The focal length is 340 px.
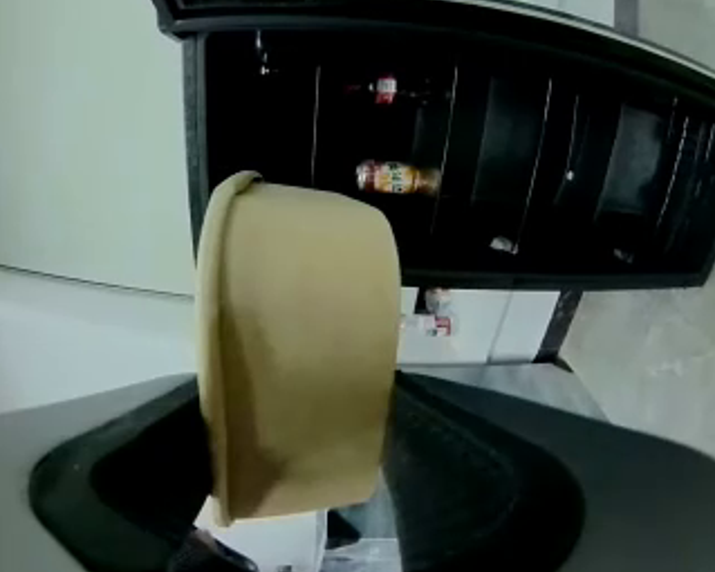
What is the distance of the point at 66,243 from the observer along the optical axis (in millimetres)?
1078

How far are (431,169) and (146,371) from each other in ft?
3.846

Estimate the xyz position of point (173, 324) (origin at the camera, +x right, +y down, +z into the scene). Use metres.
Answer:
(-0.631, 0.155, 1.095)

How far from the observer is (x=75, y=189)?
97.1 cm

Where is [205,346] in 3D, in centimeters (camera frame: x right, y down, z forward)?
(-3.5, 1.5, 7.5)

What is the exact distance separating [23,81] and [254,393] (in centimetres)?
154.7

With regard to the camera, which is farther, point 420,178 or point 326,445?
point 420,178

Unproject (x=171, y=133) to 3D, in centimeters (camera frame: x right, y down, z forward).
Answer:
(-59.5, -47.5, 90.8)

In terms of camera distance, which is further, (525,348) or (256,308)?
(525,348)

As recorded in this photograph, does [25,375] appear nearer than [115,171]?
No

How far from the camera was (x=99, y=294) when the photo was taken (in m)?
1.132

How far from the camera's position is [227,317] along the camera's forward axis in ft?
0.254

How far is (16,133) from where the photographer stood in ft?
2.720

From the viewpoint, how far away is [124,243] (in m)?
1.093

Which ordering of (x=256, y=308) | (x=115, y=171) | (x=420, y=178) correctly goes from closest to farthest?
(x=256, y=308)
(x=420, y=178)
(x=115, y=171)

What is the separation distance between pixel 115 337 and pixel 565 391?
151.1cm

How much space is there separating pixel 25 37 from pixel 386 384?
1579 millimetres

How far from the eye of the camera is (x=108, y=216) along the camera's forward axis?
1.035 meters

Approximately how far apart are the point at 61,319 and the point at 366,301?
1.426 metres

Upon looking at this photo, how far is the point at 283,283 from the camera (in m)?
0.083

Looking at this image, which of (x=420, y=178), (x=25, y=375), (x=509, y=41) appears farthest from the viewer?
(x=25, y=375)

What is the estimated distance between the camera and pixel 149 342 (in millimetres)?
1053

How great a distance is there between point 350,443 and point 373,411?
0.012m
